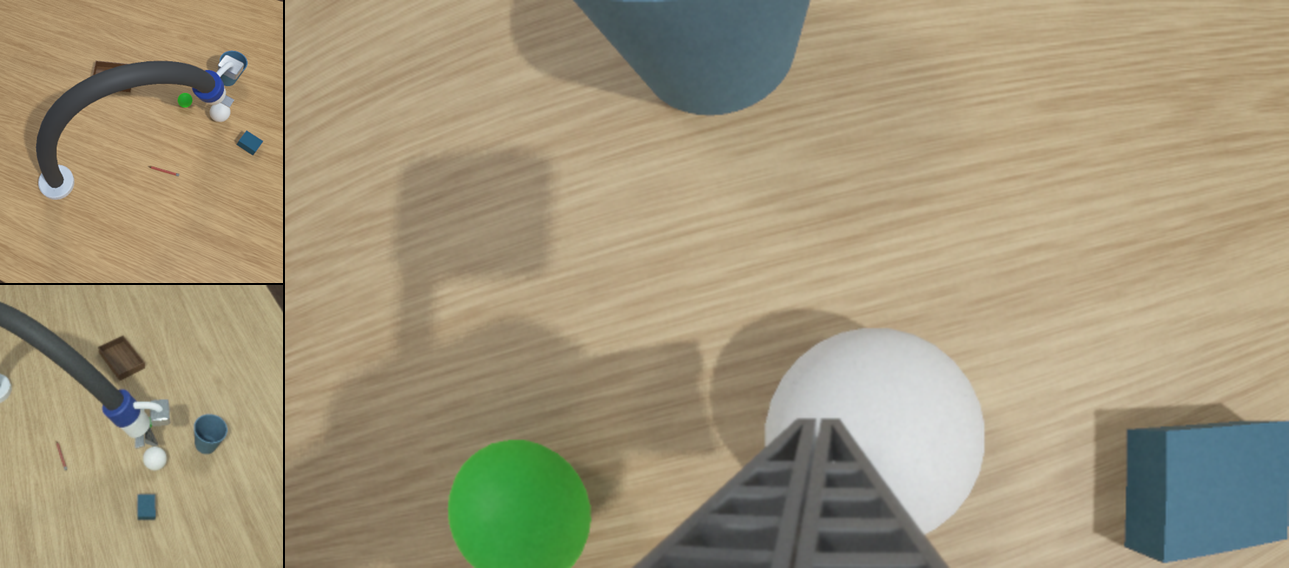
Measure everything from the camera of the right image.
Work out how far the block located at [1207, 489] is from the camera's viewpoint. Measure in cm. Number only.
15.4
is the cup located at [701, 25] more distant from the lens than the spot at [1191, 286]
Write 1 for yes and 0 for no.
0
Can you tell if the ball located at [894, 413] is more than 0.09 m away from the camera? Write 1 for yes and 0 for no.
1
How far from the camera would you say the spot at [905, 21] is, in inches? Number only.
8.4
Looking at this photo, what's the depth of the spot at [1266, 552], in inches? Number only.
6.7
